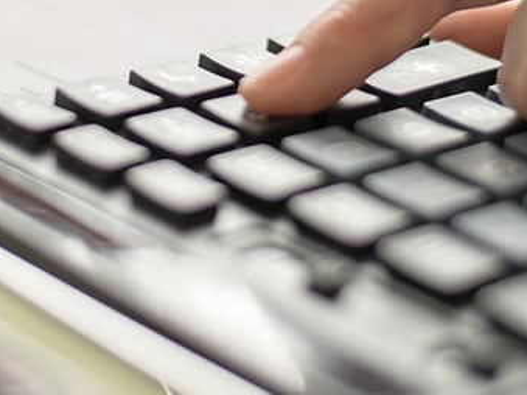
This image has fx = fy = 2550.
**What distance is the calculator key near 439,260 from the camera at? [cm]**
36.5 cm

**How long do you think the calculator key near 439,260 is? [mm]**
18 mm

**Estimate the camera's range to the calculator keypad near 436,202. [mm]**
381 mm

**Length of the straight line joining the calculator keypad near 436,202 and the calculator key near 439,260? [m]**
0.017 m

